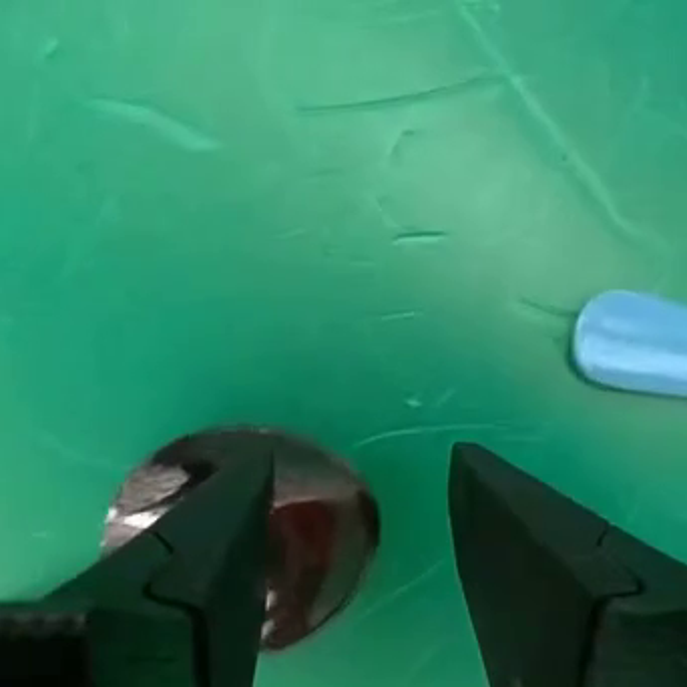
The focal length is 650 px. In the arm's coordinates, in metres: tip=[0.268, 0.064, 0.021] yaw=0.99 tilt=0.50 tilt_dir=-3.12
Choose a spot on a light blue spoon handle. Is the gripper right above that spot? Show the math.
Light blue spoon handle: at (657, 348)
Going straight down, the gripper lands at: (387, 454)
Gap right in the picture ≈ 0.055 m
Gap up in the picture ≈ 0.023 m
Picture right, in the arm's axes = (cos(yaw), sin(yaw)) = (cos(0.99), sin(0.99)) = (0.549, 0.836)
Picture up, in the arm's axes = (-sin(yaw), cos(yaw)) = (-0.836, 0.549)
Move = gap right × picture right + gap up × picture up = 0.055 × (0.549, 0.836) + 0.023 × (-0.836, 0.549) = (0.011, 0.059) m
New position = tip + move = (0.268, 0.064) + (0.011, 0.059) = (0.279, 0.123) m
Length of the move = √(0.011² + 0.059²) = 0.060 m
Lined up (within 0.02 m)? 0.060 ≥ 0.02, so no
